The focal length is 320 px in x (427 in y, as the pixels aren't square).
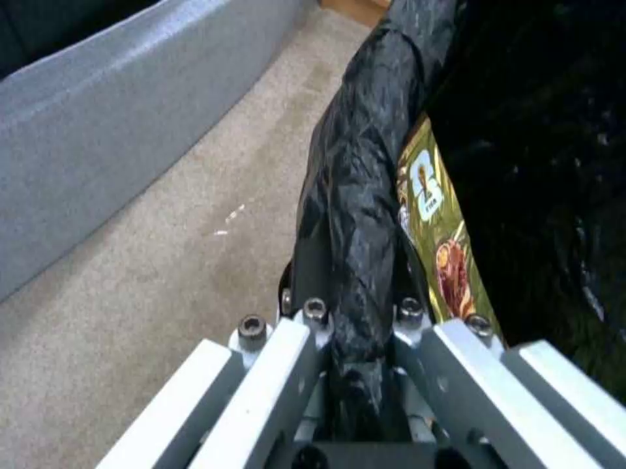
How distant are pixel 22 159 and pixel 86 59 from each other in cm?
10.6

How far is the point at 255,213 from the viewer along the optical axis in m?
0.525

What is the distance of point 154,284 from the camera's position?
1.455 ft

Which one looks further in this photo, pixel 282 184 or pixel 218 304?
pixel 282 184

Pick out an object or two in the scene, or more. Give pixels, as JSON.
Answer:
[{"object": "yellow-gold snack wrapper", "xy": [443, 247]}]

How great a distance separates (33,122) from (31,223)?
100mm

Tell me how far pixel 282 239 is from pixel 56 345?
30.9 cm

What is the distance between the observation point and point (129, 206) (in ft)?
1.608

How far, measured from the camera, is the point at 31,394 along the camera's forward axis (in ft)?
1.188

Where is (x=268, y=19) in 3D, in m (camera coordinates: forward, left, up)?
(0.612, 0.084, 0.314)

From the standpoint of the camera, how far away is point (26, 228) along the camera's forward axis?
0.371 m

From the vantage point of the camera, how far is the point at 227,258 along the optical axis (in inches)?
18.89

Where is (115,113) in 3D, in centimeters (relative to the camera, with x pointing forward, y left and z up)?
(40.1, 25.0, 11.6)

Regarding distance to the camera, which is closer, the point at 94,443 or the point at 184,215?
the point at 94,443

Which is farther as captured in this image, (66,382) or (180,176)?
(180,176)

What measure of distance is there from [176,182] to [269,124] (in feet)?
0.652

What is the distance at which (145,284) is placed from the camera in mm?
441

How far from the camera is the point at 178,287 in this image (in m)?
0.447
